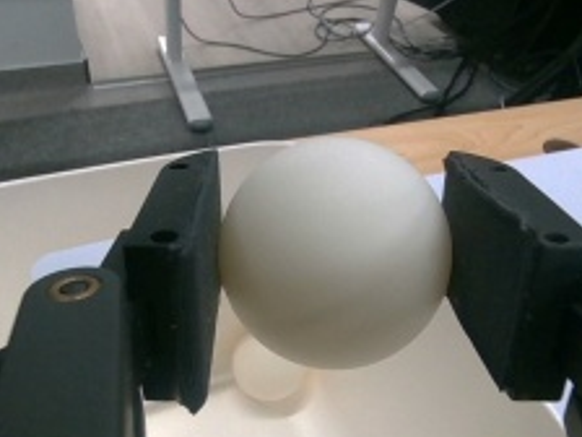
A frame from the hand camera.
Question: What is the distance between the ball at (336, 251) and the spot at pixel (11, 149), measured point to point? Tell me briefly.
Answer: Somewhere around 1.605 m.

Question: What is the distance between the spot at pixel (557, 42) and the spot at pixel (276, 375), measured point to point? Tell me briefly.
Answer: Somewhere around 1.750 m.

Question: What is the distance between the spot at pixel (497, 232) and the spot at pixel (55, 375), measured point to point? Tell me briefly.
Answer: Somewhere around 0.068 m.

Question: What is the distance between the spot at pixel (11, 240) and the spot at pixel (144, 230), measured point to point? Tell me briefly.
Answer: Somewhere around 0.158 m.

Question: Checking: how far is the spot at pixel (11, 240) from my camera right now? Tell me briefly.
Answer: 0.218 m from the camera.

